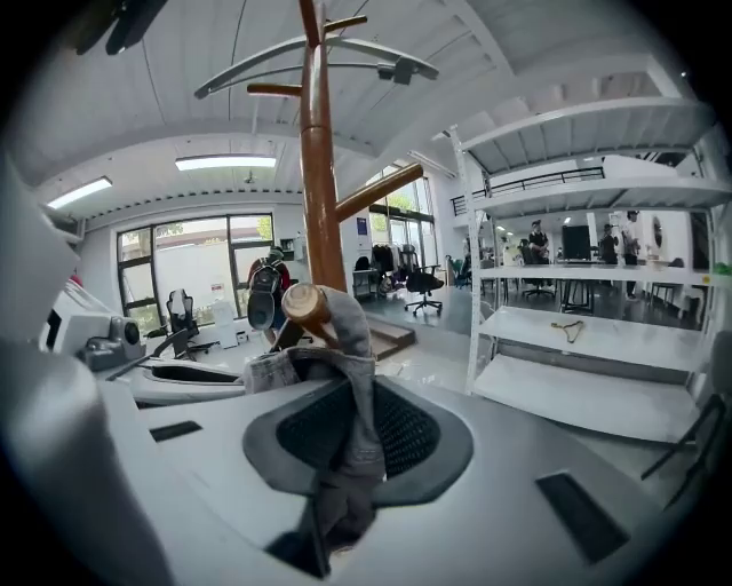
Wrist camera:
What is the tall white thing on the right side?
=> a shelving unit
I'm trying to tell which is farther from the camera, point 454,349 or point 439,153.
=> Point 439,153.
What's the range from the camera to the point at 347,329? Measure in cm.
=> 10 centimeters.
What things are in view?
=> wooden coat rack, metal shelves, office chairs, windows, people, backpack
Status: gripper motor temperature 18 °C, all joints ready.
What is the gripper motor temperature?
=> 18 °C
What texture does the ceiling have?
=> ridged, with long parallel lines
